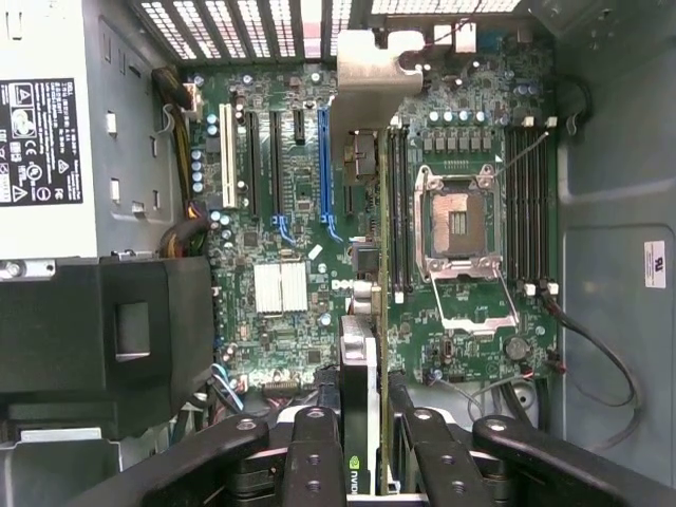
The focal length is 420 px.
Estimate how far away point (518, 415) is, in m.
0.391
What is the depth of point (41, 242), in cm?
21.4
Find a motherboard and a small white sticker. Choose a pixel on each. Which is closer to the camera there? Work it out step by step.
Motherboard: pixel (292, 242), depth ≈ 36.0 cm
Small white sticker: pixel (653, 248), depth ≈ 26.8 cm
Comparison: 26.8 < 36.0
Answer: small white sticker
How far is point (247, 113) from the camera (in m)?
0.350
